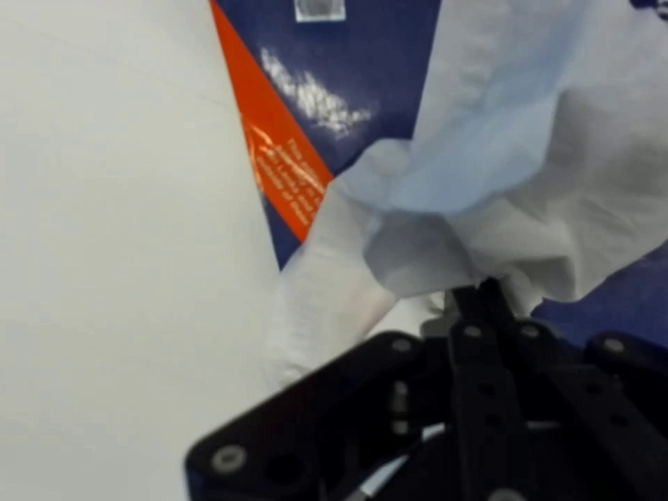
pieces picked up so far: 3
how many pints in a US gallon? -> 8 pints
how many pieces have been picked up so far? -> 3 pieces have been picked up so far.
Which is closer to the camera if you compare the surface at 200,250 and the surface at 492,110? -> The surface at 492,110
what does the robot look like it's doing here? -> gripping a crumpled white sheet
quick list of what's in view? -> black gripper, crumpled white sheet, blue and orange printed packaging, white surface
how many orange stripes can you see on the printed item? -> There's one orange stripe.
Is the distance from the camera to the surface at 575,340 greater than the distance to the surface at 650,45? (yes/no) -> Yes
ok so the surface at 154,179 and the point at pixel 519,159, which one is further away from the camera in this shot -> The surface at 154,179
